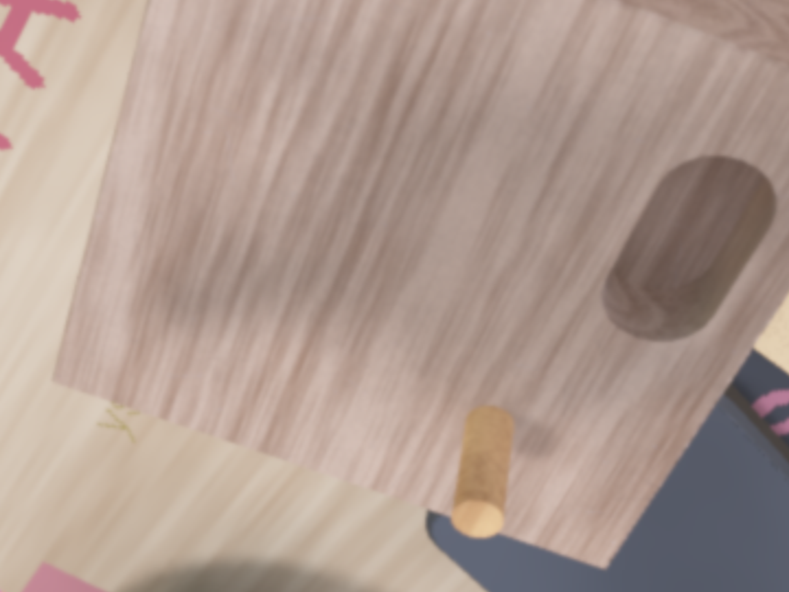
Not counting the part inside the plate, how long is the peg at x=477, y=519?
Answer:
About 17 mm
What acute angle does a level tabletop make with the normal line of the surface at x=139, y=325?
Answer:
About 90°
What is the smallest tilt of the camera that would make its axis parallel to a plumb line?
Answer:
About 40°
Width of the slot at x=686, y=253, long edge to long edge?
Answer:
About 14 mm
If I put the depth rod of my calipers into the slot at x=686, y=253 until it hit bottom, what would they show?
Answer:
About 11 mm
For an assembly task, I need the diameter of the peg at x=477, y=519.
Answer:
About 6 mm
